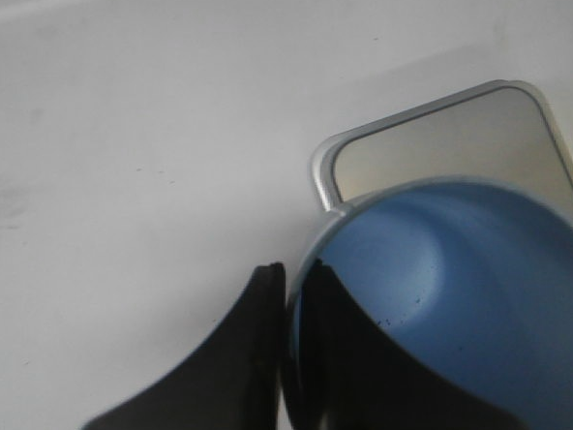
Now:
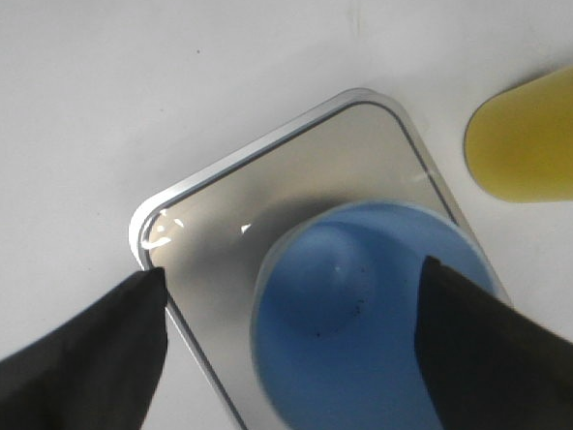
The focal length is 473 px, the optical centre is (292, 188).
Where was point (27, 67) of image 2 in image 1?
[253, 31]
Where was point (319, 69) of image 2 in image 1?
[468, 67]
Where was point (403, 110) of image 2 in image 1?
[543, 100]
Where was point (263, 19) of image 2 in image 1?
[430, 23]
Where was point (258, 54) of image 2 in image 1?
[422, 48]
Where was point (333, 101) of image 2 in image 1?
[485, 86]
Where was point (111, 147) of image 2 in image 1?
[303, 99]
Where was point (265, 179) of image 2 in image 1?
[430, 132]
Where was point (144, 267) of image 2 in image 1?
[328, 183]
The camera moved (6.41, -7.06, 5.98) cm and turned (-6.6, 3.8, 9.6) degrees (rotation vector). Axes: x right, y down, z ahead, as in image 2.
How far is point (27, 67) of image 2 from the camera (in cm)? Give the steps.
Match in image 1: (253, 31)
Lens distortion: small
Corrected for the turn = (253, 31) rotated by (6.6, -3.8, -9.6) degrees = (187, -22)
Parallax in x = 187 − 27 = 160 px
Pixels from centre = 187 − 292 = -105 px
Depth = (focal length × move right − pixels from centre × move ahead) ÷ parallax = (473 × 6.41 − (-105) × 5.98) ÷ 160 = (3031.93 − (-627.9)) ÷ 160 = 3659.83 ÷ 160 = 22.9 cm
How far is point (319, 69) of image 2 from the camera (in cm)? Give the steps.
Match in image 1: (468, 67)
Lens distortion: small
Corrected for the turn = (468, 67) rotated by (6.6, -3.8, -9.6) degrees = (412, -16)
Parallax in x = 412 − 319 = 93 px
Pixels from centre = 412 − 292 = 120 px
Depth = (focal length × move right − pixels from centre × move ahead) ÷ parallax = (473 × 6.41 − 120 × 5.98) ÷ 93 = (3031.93 − 717.6) ÷ 93 = 2314.33 ÷ 93 = 24.9 cm
